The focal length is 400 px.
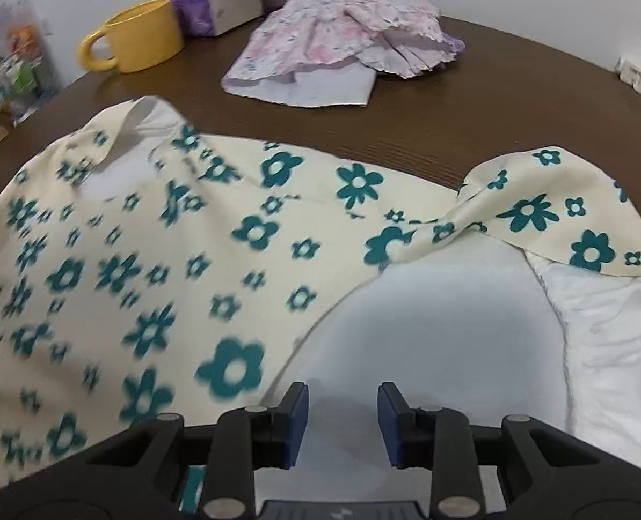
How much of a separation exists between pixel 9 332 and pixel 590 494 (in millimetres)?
303

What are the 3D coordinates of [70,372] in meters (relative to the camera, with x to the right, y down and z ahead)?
(-0.143, 0.060, 0.188)

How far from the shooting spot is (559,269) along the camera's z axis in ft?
0.66

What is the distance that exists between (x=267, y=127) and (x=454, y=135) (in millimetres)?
149

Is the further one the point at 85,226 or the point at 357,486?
the point at 85,226

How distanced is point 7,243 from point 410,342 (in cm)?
31.7

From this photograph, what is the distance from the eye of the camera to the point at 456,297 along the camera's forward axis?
0.20m

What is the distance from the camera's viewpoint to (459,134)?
0.966ft

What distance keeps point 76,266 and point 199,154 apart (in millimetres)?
123

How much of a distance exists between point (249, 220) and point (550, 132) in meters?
0.26

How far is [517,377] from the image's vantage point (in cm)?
16.8

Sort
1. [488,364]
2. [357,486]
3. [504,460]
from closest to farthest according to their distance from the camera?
[504,460] < [357,486] < [488,364]

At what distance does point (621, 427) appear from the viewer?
0.459 feet

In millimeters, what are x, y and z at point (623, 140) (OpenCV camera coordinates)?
(289, -125, 296)

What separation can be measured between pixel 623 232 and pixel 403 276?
137mm

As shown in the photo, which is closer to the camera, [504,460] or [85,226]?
[504,460]

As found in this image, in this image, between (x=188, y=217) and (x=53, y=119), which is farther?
(x=53, y=119)

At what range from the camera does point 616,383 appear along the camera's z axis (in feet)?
0.51

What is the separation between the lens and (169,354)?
0.19m

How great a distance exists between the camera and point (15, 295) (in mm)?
227

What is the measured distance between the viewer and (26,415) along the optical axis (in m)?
0.17

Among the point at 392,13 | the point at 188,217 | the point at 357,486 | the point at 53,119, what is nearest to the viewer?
the point at 357,486

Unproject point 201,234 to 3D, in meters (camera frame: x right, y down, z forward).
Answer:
(-0.074, -0.017, 0.240)
